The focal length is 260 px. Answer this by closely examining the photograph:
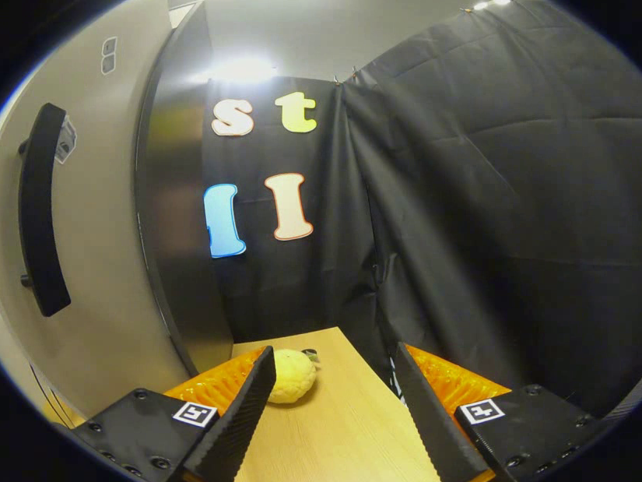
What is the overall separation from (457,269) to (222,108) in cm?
110.0

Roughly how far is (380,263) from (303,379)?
0.596 metres

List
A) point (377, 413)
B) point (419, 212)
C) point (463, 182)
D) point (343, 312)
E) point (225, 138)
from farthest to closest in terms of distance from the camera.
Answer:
1. point (343, 312)
2. point (225, 138)
3. point (419, 212)
4. point (463, 182)
5. point (377, 413)

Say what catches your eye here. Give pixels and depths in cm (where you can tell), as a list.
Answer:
- black cloth wall (520, 232): 43.9 cm
- wooden table (333, 442)
- black handle (41, 209)

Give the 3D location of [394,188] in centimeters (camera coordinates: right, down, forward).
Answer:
(25.4, -20.6, 81.2)

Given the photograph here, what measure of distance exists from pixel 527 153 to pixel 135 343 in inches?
31.32

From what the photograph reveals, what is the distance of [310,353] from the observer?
0.655 m

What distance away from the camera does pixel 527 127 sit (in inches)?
14.24

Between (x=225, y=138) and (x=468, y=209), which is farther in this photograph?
(x=225, y=138)

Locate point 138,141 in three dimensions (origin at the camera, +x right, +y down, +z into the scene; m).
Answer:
(-0.248, -0.152, 0.240)

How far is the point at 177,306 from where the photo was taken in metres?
0.318

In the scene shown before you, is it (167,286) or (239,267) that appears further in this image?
(239,267)

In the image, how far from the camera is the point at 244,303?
88.2 centimetres

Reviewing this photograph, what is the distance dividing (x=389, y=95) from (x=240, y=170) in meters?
0.657

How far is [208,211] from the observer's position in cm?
79.5

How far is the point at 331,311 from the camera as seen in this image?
1.029 metres

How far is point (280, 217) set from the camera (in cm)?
96.3

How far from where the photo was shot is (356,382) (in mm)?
537
